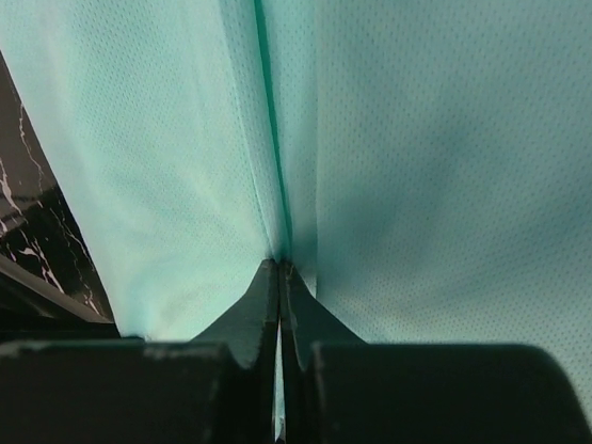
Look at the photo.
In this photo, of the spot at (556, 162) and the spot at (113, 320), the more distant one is the spot at (113, 320).
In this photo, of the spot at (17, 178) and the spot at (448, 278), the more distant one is the spot at (17, 178).
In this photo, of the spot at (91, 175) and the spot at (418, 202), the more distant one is the spot at (91, 175).
